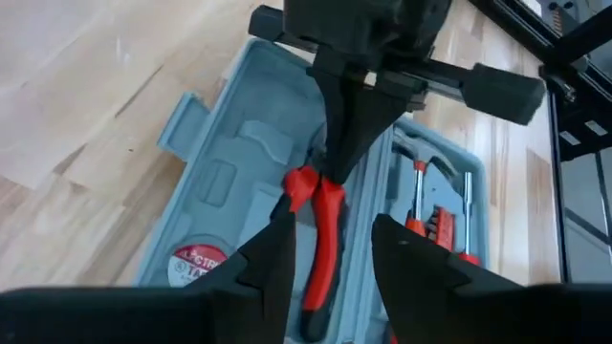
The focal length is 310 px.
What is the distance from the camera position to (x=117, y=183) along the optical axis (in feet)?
0.612

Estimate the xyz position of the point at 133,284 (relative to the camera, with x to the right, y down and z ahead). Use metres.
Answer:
(-0.098, 0.061, 0.172)

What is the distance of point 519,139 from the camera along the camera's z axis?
1.320 ft

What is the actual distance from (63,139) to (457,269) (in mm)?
217

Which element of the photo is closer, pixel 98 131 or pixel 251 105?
pixel 98 131

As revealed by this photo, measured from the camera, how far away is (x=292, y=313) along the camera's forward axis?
199 millimetres

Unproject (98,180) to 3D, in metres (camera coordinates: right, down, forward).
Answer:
(-0.125, 0.003, 0.183)

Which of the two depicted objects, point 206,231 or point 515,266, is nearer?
point 206,231

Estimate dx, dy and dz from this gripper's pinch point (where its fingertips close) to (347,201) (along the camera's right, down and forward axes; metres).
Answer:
(0.019, 0.001, 0.124)

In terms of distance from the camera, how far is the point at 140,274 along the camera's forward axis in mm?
168

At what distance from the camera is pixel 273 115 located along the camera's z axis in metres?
0.241

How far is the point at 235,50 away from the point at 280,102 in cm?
6.1

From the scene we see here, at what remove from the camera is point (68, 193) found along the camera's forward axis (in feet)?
0.572

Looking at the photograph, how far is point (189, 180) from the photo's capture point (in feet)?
0.616

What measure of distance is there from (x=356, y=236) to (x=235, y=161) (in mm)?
99

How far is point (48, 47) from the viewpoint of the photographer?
19.7cm

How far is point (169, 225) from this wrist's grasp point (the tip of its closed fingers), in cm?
11.1

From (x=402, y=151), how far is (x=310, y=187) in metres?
0.101

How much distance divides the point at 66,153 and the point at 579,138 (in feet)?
2.587

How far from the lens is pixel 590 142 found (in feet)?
1.947

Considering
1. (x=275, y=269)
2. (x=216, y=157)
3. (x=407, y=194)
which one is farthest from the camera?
(x=407, y=194)

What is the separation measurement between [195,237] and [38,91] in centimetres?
13.1

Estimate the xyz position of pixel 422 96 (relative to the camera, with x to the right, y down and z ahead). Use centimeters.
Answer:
(7.0, -4.8, 19.0)

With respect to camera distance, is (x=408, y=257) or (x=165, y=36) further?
(x=165, y=36)

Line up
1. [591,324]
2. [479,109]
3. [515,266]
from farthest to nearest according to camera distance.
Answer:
1. [515,266]
2. [479,109]
3. [591,324]

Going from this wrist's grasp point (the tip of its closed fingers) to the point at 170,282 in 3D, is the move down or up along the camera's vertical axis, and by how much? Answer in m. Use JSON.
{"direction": "down", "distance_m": 0.041}

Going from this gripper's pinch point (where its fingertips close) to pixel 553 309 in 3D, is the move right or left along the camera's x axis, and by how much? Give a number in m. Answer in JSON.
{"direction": "right", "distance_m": 0.020}
